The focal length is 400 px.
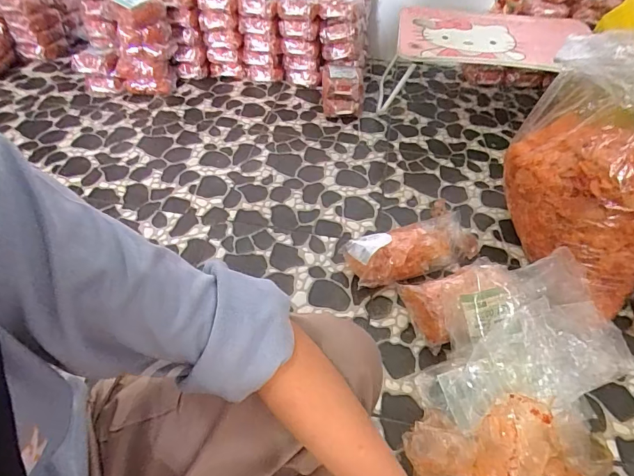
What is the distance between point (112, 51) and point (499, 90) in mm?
1229

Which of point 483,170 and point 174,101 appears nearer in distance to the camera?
point 483,170

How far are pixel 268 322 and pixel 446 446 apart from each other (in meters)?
0.423

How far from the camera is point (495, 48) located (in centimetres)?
105.4

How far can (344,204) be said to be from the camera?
101.8 cm

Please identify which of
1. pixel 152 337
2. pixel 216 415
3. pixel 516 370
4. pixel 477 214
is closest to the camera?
pixel 152 337

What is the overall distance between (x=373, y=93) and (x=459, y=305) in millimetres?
823

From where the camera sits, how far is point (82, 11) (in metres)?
1.157

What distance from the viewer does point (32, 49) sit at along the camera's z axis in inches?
47.47

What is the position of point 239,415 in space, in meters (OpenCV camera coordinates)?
(-0.071, 0.163, 0.367)

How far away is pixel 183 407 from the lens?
1.233 feet

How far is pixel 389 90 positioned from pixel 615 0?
63.8 centimetres

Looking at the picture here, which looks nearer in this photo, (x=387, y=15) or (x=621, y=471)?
(x=621, y=471)

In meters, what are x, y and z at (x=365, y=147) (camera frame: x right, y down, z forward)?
(0.142, -0.264, 1.164)

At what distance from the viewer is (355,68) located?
1218mm

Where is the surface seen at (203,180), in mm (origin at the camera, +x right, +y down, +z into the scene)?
(-290, -147, 1029)

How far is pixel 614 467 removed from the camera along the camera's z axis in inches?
25.02

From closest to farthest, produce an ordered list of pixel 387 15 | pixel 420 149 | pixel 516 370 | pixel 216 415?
pixel 216 415 < pixel 516 370 < pixel 420 149 < pixel 387 15

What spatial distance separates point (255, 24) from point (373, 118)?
0.439 meters

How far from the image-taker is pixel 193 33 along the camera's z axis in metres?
1.168

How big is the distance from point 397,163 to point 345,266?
40.6cm

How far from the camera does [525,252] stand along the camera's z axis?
0.896 m

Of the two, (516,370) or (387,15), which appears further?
(387,15)
